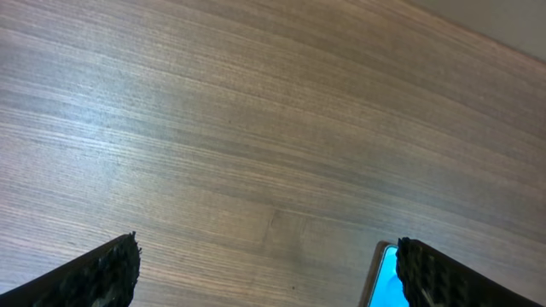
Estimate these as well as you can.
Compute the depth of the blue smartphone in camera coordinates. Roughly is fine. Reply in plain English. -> The estimated depth of the blue smartphone from the camera is 31 cm.
